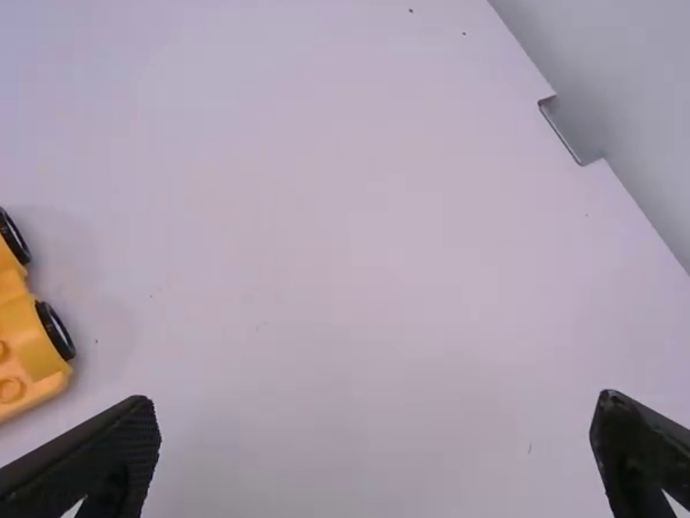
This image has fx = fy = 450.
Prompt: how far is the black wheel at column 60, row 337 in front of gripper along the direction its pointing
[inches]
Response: 3.1

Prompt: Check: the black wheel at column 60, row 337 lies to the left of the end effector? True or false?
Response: True

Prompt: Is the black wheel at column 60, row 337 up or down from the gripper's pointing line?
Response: down

